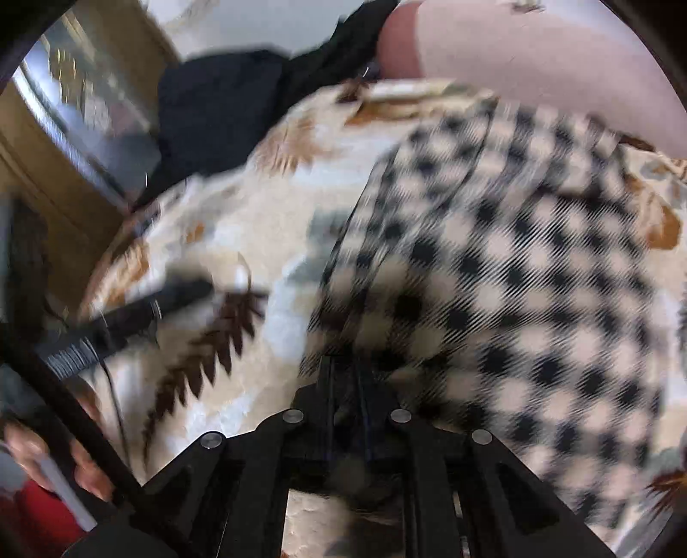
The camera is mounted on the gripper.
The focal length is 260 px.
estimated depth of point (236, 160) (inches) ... 14
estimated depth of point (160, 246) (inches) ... 13
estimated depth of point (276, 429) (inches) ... 3
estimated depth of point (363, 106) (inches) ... 13
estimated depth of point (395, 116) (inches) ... 12
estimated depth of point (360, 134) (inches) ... 12
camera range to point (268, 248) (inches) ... 10
